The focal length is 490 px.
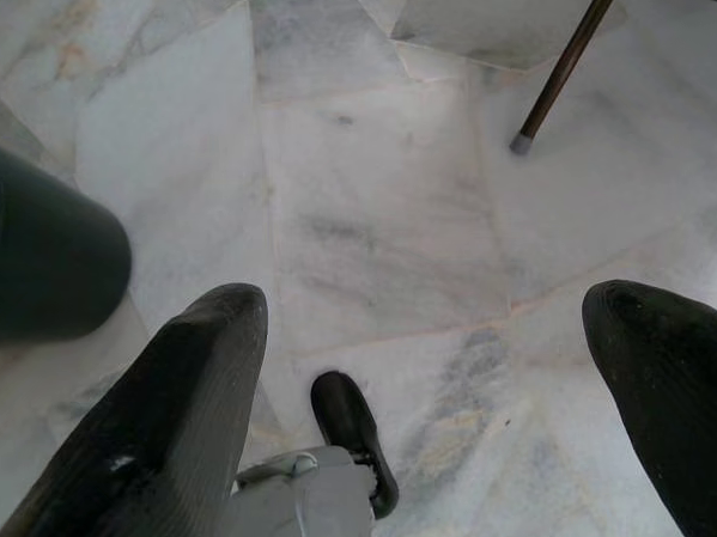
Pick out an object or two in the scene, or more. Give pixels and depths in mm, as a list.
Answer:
- table leg [567,63]: 608 mm

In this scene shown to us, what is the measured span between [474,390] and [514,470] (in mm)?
116

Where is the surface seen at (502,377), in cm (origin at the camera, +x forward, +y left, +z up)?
(66.6, -19.5, -14.9)

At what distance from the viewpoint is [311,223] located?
70.8 centimetres

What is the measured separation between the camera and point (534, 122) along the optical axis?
66.0 cm

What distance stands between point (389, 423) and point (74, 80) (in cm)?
72.7

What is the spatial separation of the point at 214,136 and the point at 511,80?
0.45 meters

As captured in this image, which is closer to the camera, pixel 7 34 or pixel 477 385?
pixel 477 385

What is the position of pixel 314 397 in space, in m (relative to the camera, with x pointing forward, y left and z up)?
(0.660, 0.061, -0.175)

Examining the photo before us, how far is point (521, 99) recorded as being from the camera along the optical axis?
2.306 feet

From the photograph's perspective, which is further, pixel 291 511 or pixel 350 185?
pixel 350 185

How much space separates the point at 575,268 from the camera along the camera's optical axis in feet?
2.22

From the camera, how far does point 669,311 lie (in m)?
0.08

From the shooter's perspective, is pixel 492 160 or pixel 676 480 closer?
pixel 676 480

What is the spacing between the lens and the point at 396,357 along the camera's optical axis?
68.0 cm

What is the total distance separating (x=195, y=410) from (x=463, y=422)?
2.143 feet

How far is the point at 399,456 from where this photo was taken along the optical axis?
2.197ft

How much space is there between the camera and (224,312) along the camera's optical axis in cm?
8.1
